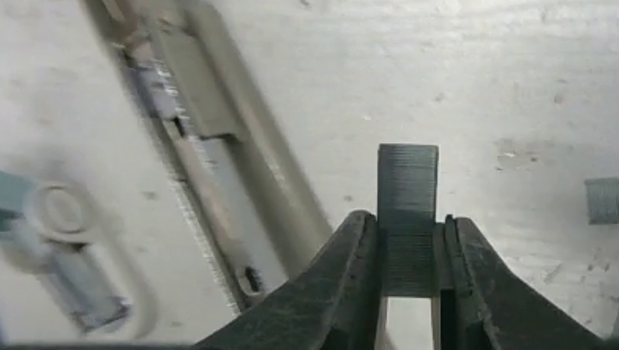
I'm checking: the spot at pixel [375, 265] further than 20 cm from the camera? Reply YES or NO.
NO
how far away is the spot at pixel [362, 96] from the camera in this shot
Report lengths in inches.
8.8 in
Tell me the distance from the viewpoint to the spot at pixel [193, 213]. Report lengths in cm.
22.6 cm
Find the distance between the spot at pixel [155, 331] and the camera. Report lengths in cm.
28.2 cm
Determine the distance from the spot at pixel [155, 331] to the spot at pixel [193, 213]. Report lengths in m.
0.078 m
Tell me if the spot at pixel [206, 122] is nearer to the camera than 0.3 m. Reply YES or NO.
YES
